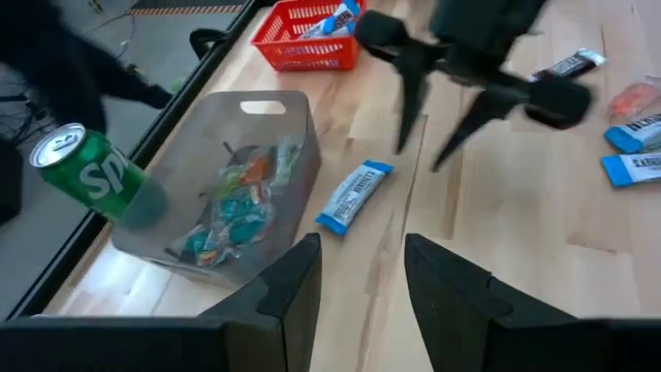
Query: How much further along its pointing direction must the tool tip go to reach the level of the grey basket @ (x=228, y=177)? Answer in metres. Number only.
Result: 0.268
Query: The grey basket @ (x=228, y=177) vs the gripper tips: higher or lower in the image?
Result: higher
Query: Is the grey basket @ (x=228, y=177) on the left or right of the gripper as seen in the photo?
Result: left
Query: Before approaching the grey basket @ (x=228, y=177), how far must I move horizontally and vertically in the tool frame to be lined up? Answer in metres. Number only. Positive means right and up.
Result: [-0.131, -0.063]
